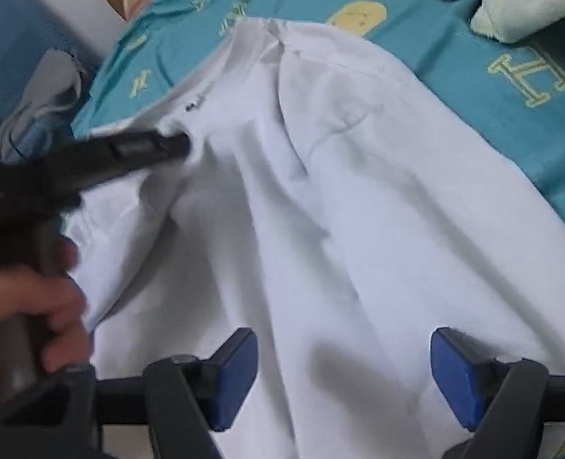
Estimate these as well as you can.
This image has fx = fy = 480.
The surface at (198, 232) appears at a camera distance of 30.8 centimeters.
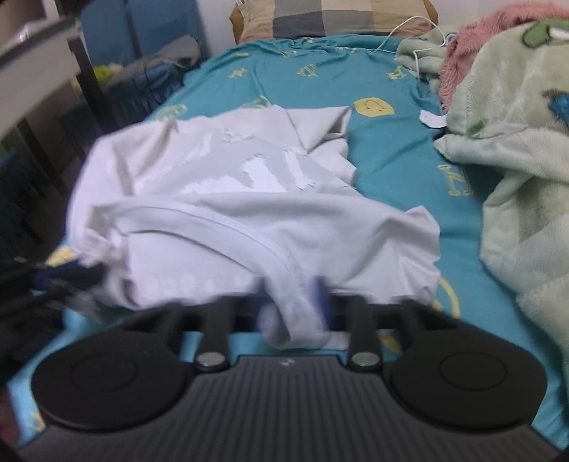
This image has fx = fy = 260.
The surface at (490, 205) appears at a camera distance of 21.4 centimeters.
